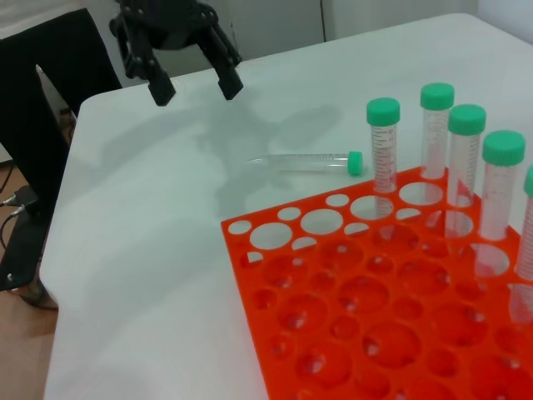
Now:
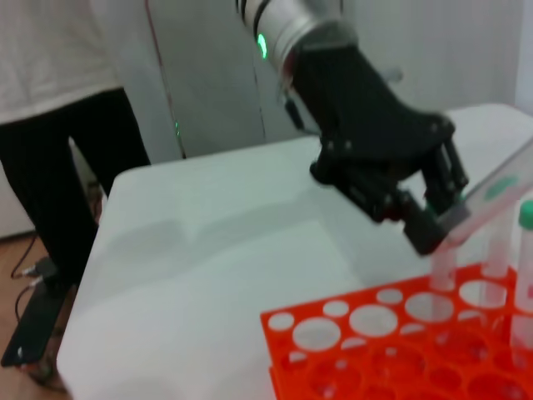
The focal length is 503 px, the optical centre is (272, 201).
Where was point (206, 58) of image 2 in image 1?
out of view
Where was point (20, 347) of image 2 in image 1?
[10, 274]
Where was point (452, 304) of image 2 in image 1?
[392, 204]
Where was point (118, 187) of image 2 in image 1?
[85, 112]
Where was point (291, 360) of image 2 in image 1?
[250, 260]
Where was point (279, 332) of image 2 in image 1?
[238, 236]
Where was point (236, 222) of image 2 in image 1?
[203, 141]
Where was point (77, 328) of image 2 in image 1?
[57, 245]
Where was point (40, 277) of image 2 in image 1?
[21, 205]
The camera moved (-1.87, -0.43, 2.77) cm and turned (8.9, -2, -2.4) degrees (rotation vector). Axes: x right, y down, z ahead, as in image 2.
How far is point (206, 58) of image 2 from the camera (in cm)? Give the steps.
Same point in image 1: out of view, so can't triangulate
Estimated depth ≈ 167.6 cm
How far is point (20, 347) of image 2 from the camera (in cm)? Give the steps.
Same point in image 1: (10, 274)
Lens distortion: small
Corrected for the turn = (10, 274) rotated by (-8.9, 2, 2.4) degrees = (19, 343)
Disparity in y = 343 − 347 = -4 px, too small to triangulate
Estimated depth ≈ 152.8 cm
